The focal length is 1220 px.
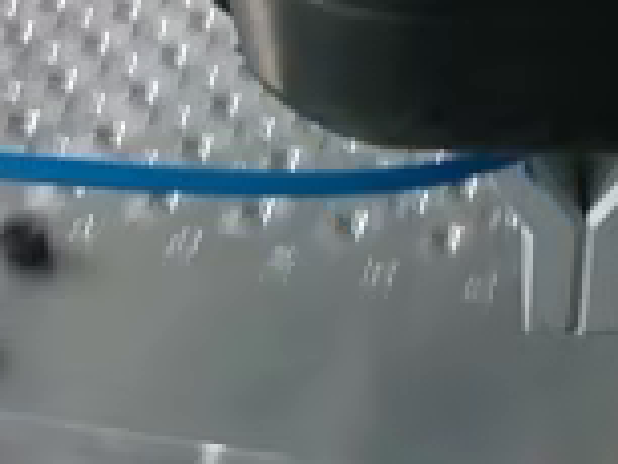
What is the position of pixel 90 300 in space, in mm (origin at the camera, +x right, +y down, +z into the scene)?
(-40, 13, 235)

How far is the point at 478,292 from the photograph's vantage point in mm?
235

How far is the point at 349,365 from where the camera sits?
218 mm

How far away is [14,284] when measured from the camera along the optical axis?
0.788 ft

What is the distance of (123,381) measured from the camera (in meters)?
0.22

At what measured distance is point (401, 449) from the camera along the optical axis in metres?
0.20

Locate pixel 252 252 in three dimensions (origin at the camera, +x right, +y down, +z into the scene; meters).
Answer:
(-0.011, 0.004, 0.247)

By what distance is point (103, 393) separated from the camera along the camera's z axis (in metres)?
0.21

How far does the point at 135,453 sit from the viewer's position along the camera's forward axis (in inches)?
8.00

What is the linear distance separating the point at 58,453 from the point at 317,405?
0.04 meters

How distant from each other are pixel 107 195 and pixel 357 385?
77 millimetres

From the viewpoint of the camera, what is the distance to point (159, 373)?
0.22 meters

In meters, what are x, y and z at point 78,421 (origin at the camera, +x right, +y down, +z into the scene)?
(-0.037, 0.031, 0.209)

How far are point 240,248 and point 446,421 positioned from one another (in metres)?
0.06

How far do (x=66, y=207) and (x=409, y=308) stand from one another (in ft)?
0.25

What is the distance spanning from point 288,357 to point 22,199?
75 millimetres

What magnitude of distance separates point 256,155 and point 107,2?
87mm

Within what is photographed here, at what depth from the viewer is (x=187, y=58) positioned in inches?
12.31
